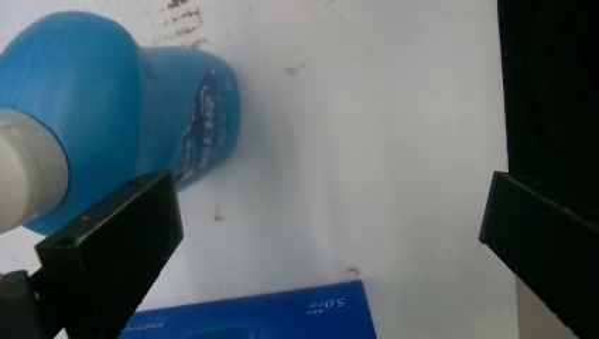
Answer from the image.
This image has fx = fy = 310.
Query: Is the bottle located at column 120, row 112 located more distant from the camera compared to the blue box located at column 283, row 314? Answer yes or no.
Result: no
Query: Is the point at column 175, row 257 located more distant from the camera compared to the point at column 158, row 31? Answer yes or no.
Result: yes
Query: Estimate depth: the point at column 485, row 13. Measure in cm.
Result: 23 cm
